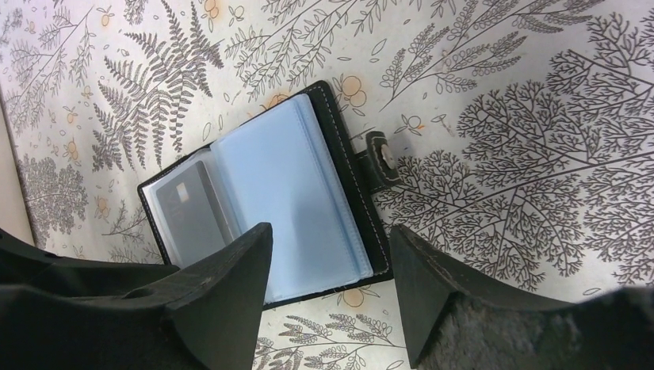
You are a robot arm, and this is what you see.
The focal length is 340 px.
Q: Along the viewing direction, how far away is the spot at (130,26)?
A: 24.4 cm.
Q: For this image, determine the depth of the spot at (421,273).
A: 9.9 cm.
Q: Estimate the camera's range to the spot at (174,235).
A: 22.8 cm.
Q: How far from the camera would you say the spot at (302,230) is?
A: 17.6 cm.
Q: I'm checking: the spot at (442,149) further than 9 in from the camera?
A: No.
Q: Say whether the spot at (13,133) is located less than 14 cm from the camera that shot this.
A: No.
